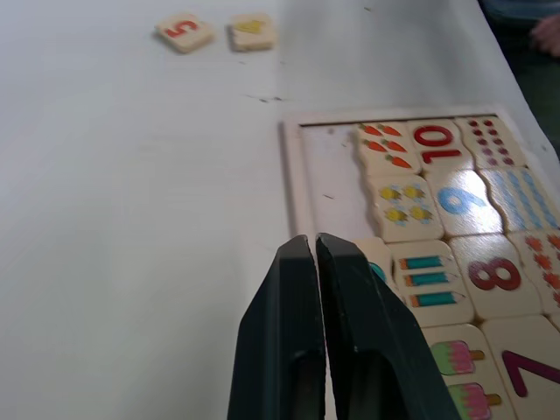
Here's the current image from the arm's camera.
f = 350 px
Judging from the image, the red numeral @ (x=477, y=267) is about 0.8 inches long.
distance from the little car picture tile @ (x=405, y=210) to the puzzle board @ (x=440, y=192) is roughly 0.8 inches
The puzzle board appears at a camera distance of 6.4 inches.
